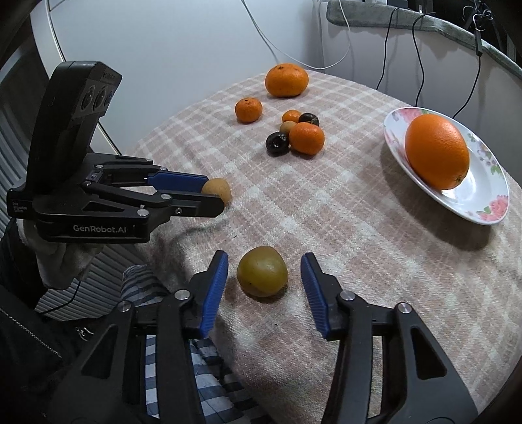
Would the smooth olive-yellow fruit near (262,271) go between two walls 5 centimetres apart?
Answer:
yes
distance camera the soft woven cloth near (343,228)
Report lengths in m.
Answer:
0.150
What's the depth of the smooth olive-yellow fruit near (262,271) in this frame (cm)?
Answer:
11.5
